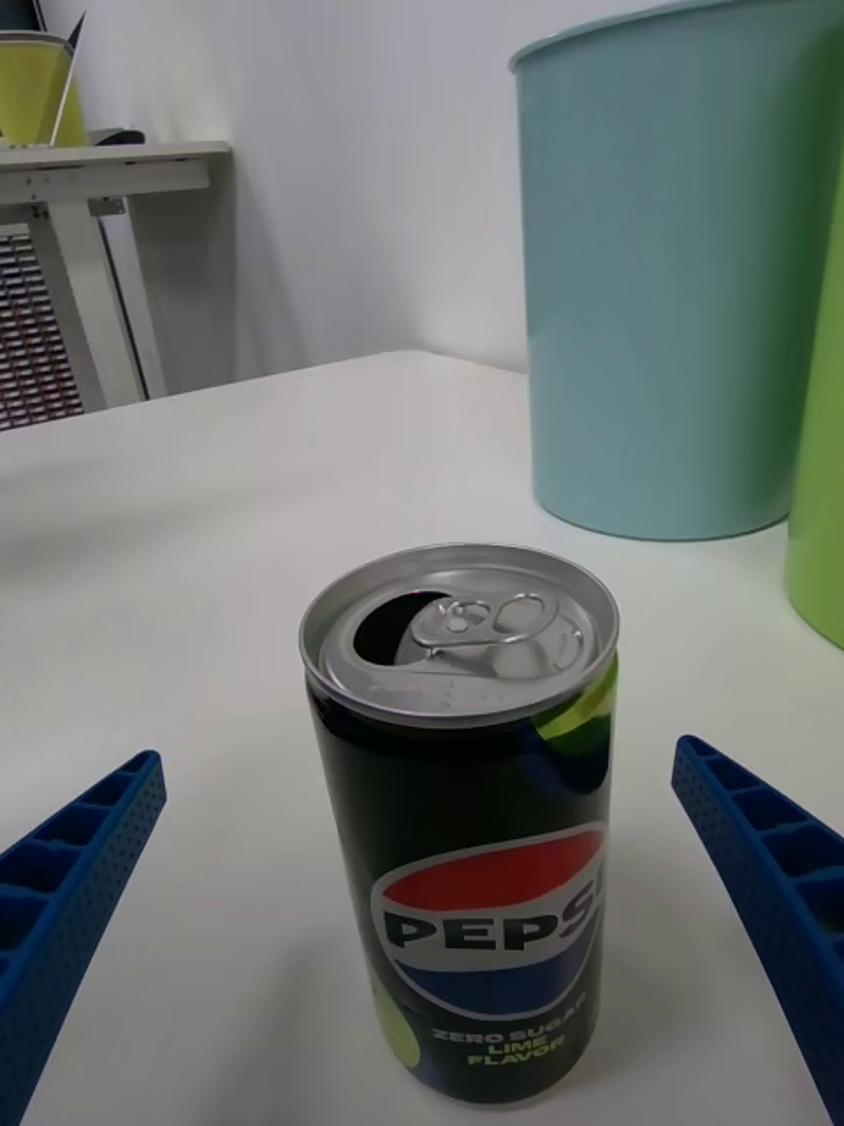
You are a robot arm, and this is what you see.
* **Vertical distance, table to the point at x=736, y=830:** 6.7 cm
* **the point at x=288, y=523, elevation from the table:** 0.0 cm
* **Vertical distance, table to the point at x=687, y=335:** 10.2 cm
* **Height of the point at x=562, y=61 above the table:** 21.0 cm
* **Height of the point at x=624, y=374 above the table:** 8.5 cm
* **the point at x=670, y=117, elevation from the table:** 18.4 cm
